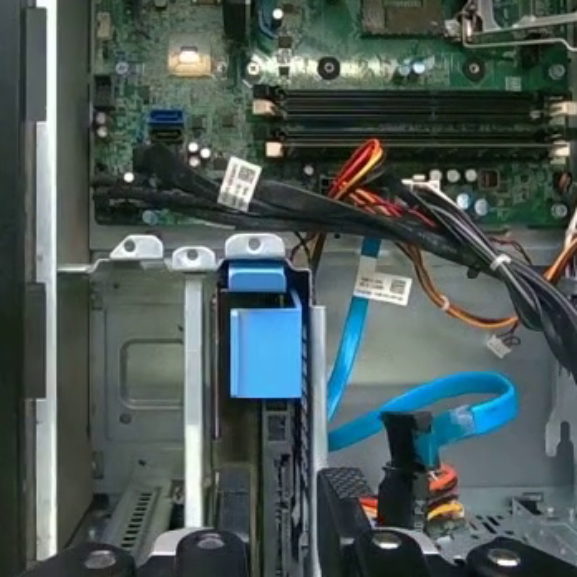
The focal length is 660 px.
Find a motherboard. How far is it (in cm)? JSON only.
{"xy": [382, 25], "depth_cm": 33.7}
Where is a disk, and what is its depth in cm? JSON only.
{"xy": [266, 340], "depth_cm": 19.3}
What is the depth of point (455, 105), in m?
0.330
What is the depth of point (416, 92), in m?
0.331
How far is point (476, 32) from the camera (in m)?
0.336
